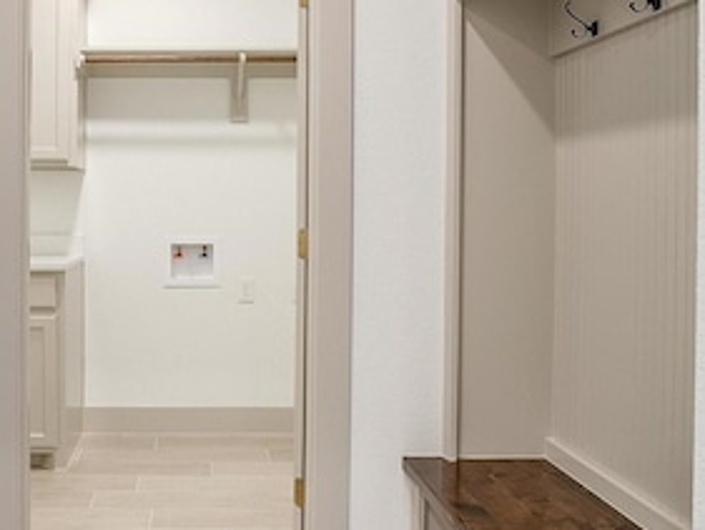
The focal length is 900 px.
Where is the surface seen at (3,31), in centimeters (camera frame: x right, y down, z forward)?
(-95, -64, 233)

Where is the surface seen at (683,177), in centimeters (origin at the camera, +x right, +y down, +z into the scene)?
(64, -18, 197)

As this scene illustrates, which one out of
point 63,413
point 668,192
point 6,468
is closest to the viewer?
point 668,192

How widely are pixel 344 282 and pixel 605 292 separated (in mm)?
669

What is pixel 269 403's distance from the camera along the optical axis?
4.58 metres

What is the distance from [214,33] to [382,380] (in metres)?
2.40

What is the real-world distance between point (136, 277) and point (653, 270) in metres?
2.89

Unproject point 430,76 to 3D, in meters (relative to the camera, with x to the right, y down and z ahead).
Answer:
(0.21, -0.53, 2.61)

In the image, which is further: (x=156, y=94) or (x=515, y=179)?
(x=156, y=94)

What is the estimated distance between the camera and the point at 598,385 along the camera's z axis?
2353 millimetres

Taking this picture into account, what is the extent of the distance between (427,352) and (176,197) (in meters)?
2.14

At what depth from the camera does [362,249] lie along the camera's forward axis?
261cm

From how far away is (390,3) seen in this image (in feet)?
8.47

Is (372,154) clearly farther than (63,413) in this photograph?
No

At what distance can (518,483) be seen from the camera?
242 cm

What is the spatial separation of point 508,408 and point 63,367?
6.71 feet

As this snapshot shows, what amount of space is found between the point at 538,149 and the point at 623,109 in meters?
0.40

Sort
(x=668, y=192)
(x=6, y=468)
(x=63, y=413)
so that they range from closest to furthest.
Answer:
1. (x=668, y=192)
2. (x=6, y=468)
3. (x=63, y=413)

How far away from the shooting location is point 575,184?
8.11ft

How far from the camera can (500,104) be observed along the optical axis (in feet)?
8.38

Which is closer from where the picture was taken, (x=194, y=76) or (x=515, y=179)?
(x=515, y=179)

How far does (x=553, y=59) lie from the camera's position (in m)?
2.57

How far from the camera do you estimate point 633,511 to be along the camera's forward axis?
7.11ft
